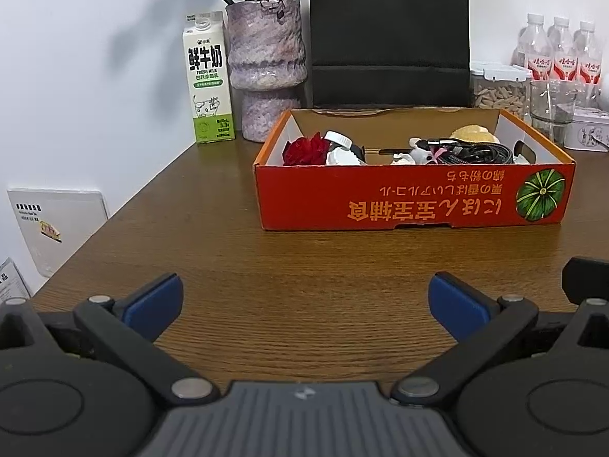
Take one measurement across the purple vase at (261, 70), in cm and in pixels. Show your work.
True size: about 12.7 cm
Opposite edges: (229, 73), (306, 67)
Size in pixels = sqrt((306 - 229)^2 + (73 - 67)^2) = 77 px
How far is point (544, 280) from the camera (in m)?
0.28
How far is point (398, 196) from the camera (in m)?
0.35
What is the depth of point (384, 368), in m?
0.22
